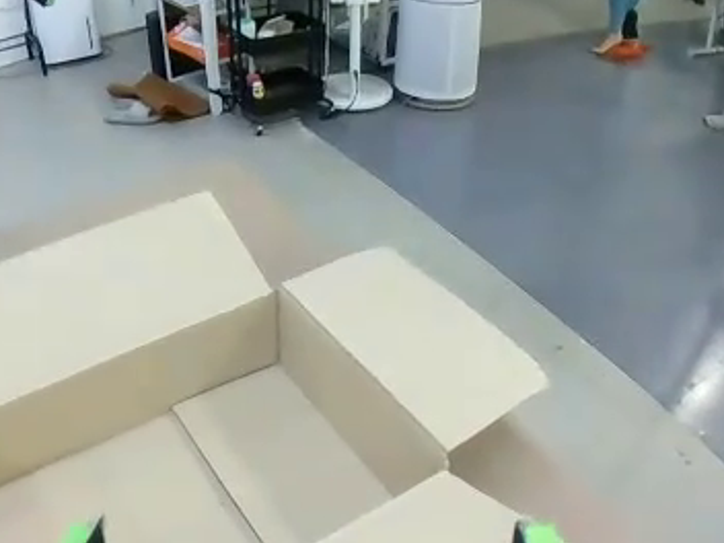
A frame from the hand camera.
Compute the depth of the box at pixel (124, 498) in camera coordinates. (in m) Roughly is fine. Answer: 0.6 m
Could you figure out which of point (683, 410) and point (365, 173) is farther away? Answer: point (365, 173)
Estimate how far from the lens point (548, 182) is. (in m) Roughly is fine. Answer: 2.9 m
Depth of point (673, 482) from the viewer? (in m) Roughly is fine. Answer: 1.7 m
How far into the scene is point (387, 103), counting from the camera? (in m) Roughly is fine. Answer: 3.4 m
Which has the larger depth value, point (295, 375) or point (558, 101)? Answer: point (558, 101)
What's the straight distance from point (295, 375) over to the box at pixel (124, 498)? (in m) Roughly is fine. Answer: 0.2 m
